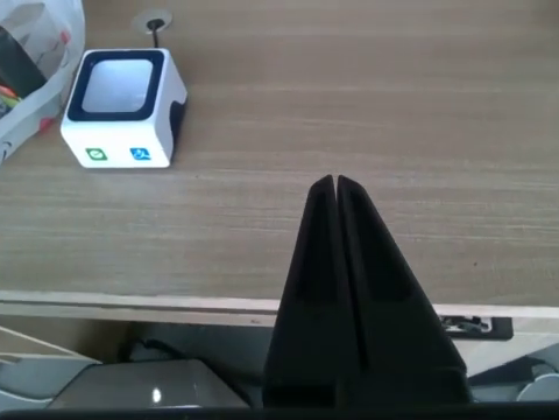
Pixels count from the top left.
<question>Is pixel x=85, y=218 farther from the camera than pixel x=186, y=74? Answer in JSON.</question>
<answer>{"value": false}</answer>
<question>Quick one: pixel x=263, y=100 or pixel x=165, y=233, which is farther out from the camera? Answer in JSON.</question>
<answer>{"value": "pixel x=263, y=100"}</answer>
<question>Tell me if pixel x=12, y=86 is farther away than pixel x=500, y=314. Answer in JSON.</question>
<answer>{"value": true}</answer>
